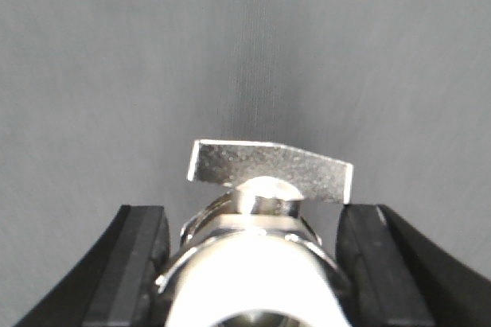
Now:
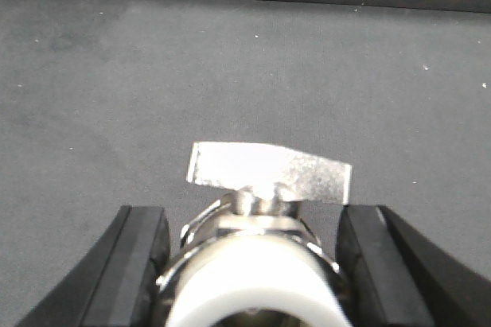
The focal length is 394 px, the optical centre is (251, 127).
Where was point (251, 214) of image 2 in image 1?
moved
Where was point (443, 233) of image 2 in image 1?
[487, 72]
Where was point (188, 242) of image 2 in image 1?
on the gripper
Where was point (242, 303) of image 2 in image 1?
moved
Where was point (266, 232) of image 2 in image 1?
moved
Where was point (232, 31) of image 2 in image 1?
out of view
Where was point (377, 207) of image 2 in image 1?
on the gripper
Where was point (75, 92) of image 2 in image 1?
out of view
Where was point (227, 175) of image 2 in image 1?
moved
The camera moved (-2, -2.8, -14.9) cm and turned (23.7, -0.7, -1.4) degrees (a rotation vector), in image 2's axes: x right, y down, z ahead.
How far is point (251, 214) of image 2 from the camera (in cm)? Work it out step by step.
In image 1: it moved, so can't triangulate
Depth ≈ 11.2 cm
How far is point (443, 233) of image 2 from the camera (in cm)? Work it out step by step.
In image 1: (487, 72)
Lens distortion: small
With the camera's turn undone = (487, 72) rotated by (-23.7, 0.7, 1.4) degrees = (501, 245)
Disparity in x = 501 − 443 = 58 px
Pixels from centre = 501 − 251 = 250 px
Depth = (focal length × move right − pixels from centre × move ahead) ÷ disparity = (394 × (-2) − 250 × (-14.9)) ÷ 58 = (-788 − (-3725)) ÷ 58 = 2937 ÷ 58 = 50.6 cm
